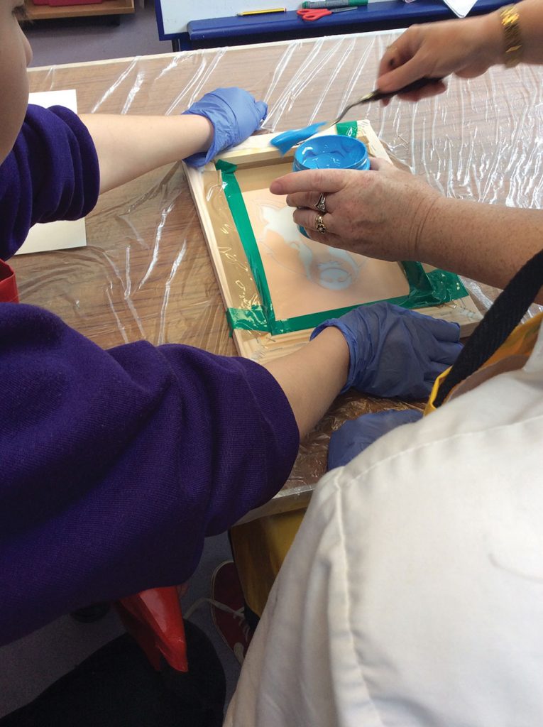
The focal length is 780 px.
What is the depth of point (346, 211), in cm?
85.2
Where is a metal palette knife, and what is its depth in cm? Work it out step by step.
Pixel: (311, 129)
Edges: (274, 145), (440, 79)
Apparent size = √((440 − 274)² + (145 − 79)²) = 179 px
True size ≈ 22.4 cm
Depth = focal length × true size ÷ apparent size = 780 × 22.4 ÷ 179 = 97.6 cm
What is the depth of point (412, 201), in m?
0.84
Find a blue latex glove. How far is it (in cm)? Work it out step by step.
Pixel: (395, 350)
Edges: (311, 336), (455, 358)
Apparent size = √((455 − 311)² + (358 − 336)²) = 146 px
True size ≈ 15.1 cm
Depth = focal length × true size ÷ apparent size = 780 × 15.1 ÷ 146 = 80.7 cm
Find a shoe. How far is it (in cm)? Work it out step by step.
Pixel: (230, 609)
Edges: (221, 564), (240, 663)
Apparent size = √((240 − 221)² + (663 − 564)²) = 101 px
True size ≈ 14.4 cm
Depth = focal length × true size ÷ apparent size = 780 × 14.4 ÷ 101 = 111.2 cm
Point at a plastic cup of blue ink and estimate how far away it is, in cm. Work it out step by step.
Pixel: (331, 155)
Edges: (292, 164), (365, 147)
Apparent size = √((365 − 292)² + (164 − 147)²) = 75 px
True size ≈ 9.0 cm
Depth = focal length × true size ÷ apparent size = 780 × 9.0 ÷ 75 = 93.6 cm
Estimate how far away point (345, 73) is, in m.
1.11
